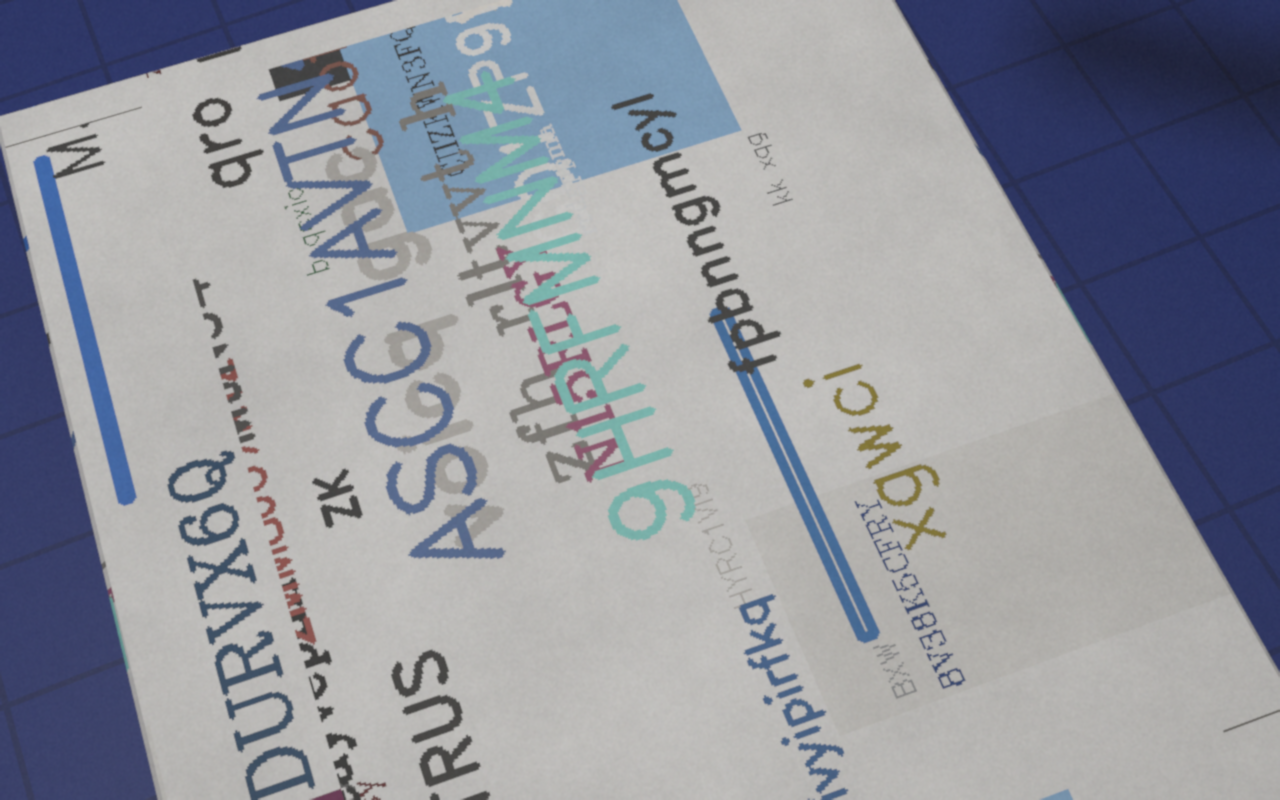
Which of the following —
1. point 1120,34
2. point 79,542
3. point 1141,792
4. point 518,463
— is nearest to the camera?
point 1141,792

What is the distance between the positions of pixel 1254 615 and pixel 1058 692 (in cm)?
6.8

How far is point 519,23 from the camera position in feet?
1.129

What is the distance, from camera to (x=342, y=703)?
27.9 centimetres

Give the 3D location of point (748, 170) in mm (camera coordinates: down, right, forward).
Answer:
(-40, 19, 326)

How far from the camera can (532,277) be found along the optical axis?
0.316 meters

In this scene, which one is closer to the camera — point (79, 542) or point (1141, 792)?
point (1141, 792)

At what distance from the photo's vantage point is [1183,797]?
268 millimetres

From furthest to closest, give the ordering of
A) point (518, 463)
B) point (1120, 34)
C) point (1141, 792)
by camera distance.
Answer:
point (1120, 34) → point (518, 463) → point (1141, 792)

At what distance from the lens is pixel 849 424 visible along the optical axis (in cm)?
30.0

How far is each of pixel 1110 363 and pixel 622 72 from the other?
10.7 centimetres

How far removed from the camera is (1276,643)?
0.324m

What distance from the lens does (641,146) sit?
1.080 feet

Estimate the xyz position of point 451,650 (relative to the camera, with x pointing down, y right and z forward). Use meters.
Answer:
(0.038, -0.028, 0.283)

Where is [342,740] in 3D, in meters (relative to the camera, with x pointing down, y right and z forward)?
(0.050, -0.044, 0.276)

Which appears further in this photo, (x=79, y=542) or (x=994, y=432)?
(x=79, y=542)

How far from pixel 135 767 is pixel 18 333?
0.309ft

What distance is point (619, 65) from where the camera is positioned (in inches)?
13.32

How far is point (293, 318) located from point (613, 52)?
7.7 centimetres

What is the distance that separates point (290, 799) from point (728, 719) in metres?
0.065

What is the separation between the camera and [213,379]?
30.8cm

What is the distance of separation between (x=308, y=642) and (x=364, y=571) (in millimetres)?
14

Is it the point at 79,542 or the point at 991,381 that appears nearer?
the point at 991,381
